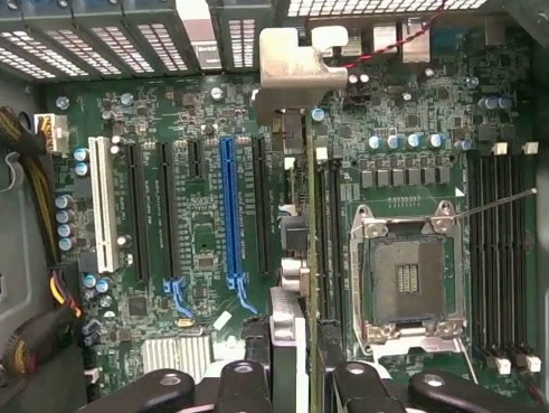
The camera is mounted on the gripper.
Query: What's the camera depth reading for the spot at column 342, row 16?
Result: 10.0in
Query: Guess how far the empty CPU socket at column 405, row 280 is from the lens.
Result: 11.8in
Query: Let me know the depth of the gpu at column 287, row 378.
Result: 5.0in
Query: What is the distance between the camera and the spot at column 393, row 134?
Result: 11.6in
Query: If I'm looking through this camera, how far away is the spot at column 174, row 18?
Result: 7.4in
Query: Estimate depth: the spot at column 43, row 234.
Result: 10.8in
